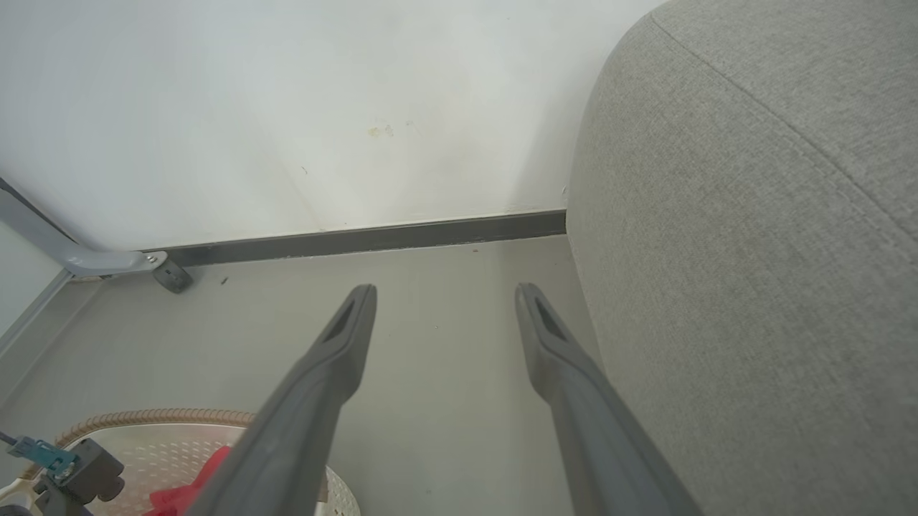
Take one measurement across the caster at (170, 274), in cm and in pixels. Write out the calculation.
Physical span: about 5.7 cm
Edge pixels: (161, 265), (185, 289)
Span in the image = sqrt((185 - 161)^2 + (289 - 265)^2) = 34 px
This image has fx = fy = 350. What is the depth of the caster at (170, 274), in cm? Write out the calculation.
Depth = focal length * physical span / span in the image = 350 * 5.7 / 34 = 58.7 cm
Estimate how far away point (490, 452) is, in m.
0.382
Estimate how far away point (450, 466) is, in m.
0.379
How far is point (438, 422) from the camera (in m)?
0.413
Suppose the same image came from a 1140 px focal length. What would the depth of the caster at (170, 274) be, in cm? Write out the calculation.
Depth = focal length * physical span / span in the image = 1140 * 5.7 / 34 = 191.1 cm
